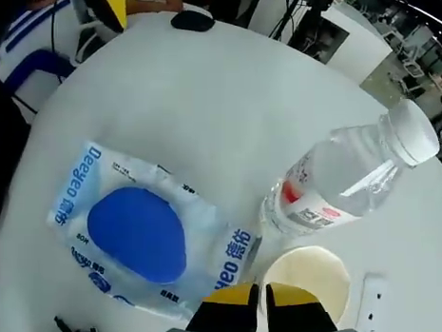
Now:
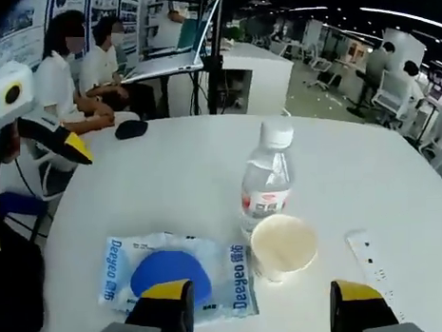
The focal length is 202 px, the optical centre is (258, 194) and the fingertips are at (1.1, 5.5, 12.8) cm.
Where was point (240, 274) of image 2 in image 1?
[228, 276]
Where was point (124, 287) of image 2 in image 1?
[79, 215]
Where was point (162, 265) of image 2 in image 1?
[135, 209]
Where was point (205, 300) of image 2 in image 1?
[170, 284]
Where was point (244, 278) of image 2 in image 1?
[231, 285]
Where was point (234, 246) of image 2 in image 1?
[240, 232]
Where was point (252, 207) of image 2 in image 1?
[296, 207]
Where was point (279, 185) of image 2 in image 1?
[354, 206]
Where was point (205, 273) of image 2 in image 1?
[185, 249]
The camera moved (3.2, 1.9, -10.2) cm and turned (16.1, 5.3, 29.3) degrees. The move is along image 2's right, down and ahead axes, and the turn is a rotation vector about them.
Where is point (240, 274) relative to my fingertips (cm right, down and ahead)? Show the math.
In image 1: (228, 276)
Lens distortion: small
Without the rotation = (228, 276) rotated by (-16.1, -5.3, -29.3) degrees = (271, 362)
Parallax in y = 362 - 274 = 88 px
Pixels from centre = 362 - 194 = 168 px
Depth = (focal length * move down - pixels from centre * move ahead) / parallax = (202 * 1.9 - 168 * (-10.2)) / 88 = (383.8 - (-1713.6)) / 88 = 2097.4 / 88 = 23.8 cm
Right of the camera: about -2.3 cm
Down from the camera: about 10.1 cm
Offset = (right, down, depth) - fingertips = (-2.3, 10.1, 23.8) - (1.1, 5.5, 12.8) = (-3.4, 4.6, 11.0) cm
Would the fingertips close on that exact spot? no
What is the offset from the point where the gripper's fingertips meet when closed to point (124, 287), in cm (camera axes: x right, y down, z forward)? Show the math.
In image 1: (79, 215)
Lens distortion: too large to triangulate
Depth by eye: about 20.8 cm
Right of the camera: about -18.3 cm
Down from the camera: about 12.8 cm
Offset = (right, down, depth) - fingertips = (-18.3, 12.8, 20.8) - (1.1, 5.5, 12.8) = (-19.4, 7.3, 8.0) cm
Would the fingertips close on that exact spot? no
